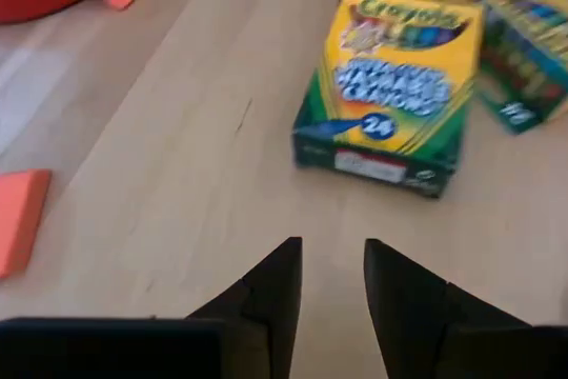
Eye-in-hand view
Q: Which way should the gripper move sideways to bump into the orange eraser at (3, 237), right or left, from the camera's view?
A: Left
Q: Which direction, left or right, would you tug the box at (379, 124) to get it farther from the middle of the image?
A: Right
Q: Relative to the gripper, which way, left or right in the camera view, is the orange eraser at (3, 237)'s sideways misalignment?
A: Left
